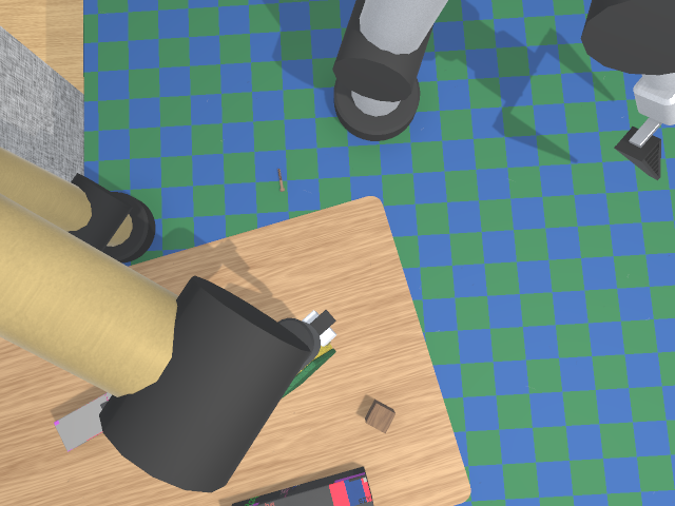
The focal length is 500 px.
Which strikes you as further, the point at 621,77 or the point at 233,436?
the point at 621,77

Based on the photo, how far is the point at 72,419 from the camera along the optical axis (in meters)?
0.656

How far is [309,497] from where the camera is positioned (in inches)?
25.40

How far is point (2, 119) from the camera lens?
3.411 feet

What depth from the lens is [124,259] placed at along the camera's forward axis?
69.3 cm

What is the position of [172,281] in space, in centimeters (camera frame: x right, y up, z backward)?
(-23.5, -4.1, -71.3)

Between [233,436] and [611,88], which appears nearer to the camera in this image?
[233,436]

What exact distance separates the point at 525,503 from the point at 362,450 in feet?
0.759

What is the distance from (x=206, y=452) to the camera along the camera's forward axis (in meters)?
0.230

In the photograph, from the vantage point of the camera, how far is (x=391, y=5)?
448 mm

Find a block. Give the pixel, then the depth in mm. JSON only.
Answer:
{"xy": [380, 416], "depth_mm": 661}

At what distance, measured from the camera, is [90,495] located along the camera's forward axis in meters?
0.682

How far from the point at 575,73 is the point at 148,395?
0.753m

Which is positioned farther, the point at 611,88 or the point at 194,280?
the point at 611,88

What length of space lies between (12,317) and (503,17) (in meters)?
0.765

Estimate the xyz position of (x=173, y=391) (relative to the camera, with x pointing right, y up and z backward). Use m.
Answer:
(-0.074, -0.063, -0.227)

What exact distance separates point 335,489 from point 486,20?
0.702 m

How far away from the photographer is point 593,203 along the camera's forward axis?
72.0 cm
